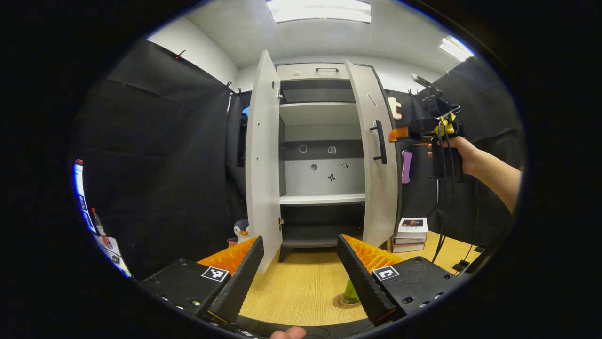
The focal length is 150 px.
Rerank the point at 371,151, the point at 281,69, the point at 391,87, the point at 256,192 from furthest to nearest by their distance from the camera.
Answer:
the point at 391,87
the point at 281,69
the point at 371,151
the point at 256,192

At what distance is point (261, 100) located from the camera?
1.131ft

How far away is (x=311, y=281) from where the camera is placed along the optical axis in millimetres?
399

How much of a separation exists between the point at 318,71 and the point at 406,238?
3.194 feet

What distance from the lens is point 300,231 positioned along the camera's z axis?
2.145 feet

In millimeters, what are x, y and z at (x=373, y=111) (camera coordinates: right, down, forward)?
(248, -230, 432)

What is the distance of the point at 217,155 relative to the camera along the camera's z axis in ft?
3.337

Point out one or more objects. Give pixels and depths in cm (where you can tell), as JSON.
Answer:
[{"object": "black handle", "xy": [381, 141], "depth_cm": 41.0}, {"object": "wooden table", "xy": [301, 287]}, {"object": "coaster", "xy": [340, 302]}]

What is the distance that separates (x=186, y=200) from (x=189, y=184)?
11.7 cm

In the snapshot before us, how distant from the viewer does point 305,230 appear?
0.664 metres

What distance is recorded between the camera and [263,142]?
0.368 meters

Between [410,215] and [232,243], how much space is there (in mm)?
1167

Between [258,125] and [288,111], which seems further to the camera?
[288,111]

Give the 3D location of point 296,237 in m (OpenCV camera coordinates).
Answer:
(-0.016, 0.316, 0.585)

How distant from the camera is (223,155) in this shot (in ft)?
3.580

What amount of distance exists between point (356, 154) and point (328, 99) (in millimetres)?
386

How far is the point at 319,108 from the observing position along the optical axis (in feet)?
2.027
